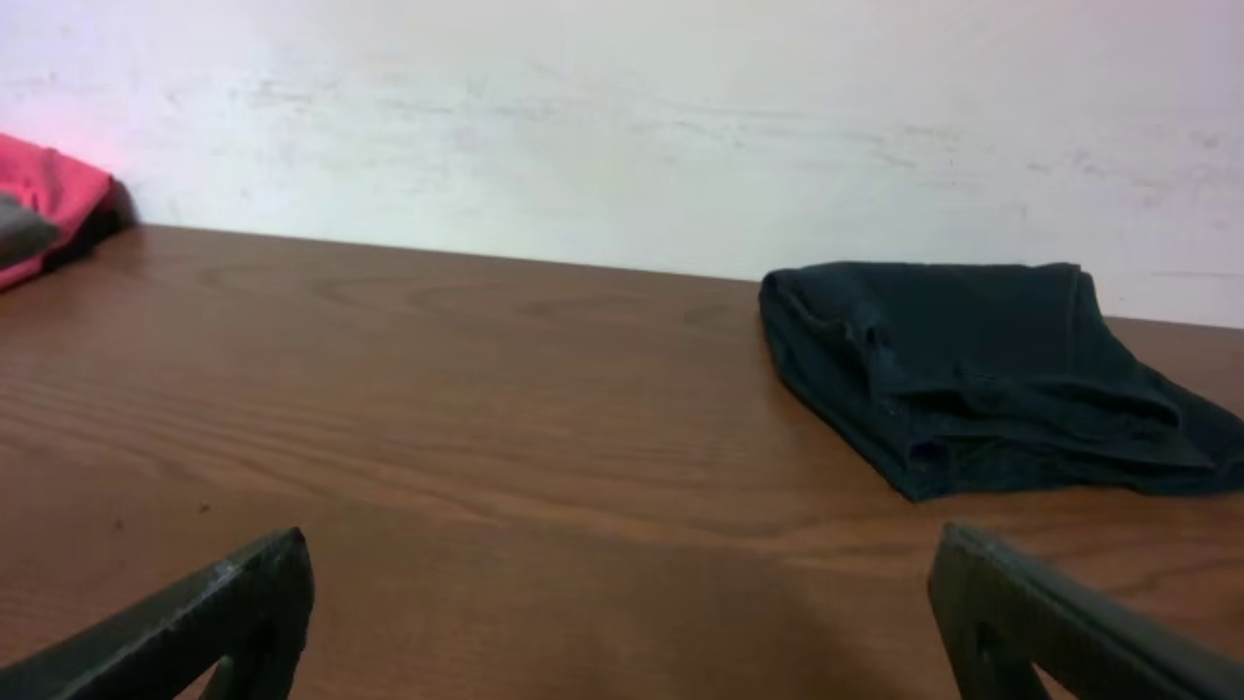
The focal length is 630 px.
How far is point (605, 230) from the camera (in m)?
0.608
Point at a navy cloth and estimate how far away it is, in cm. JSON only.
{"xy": [961, 430], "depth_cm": 36.9}
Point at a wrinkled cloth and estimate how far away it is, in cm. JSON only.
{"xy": [63, 187], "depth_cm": 60.3}
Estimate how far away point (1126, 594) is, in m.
0.309
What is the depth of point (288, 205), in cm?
64.3
